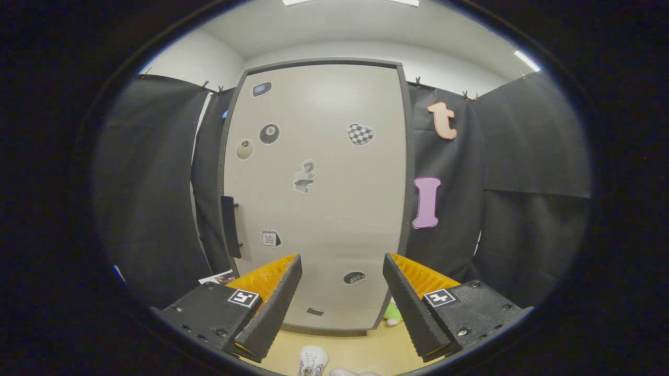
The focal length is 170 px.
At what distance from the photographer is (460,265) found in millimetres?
784

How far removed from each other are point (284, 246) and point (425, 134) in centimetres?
98.3

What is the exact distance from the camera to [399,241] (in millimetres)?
320

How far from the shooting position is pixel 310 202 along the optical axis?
31.6 centimetres

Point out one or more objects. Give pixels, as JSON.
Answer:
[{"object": "floor", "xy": [365, 344]}]

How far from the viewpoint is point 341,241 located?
0.32m

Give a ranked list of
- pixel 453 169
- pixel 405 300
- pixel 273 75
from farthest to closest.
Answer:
pixel 453 169 > pixel 273 75 > pixel 405 300

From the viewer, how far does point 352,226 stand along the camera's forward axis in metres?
0.32

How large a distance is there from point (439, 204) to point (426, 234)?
0.23 metres

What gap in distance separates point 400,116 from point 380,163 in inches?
4.89

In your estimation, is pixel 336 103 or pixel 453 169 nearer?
pixel 336 103

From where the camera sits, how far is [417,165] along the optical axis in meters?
0.89

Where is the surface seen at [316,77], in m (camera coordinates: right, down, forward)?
(-0.050, -0.290, 0.289)

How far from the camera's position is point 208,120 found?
2.767 feet

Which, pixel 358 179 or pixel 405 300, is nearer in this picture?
pixel 405 300

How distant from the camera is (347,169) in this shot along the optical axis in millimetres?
308

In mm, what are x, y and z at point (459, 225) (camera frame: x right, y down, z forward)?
(741, 252, 819)

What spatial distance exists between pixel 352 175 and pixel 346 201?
2.28 inches
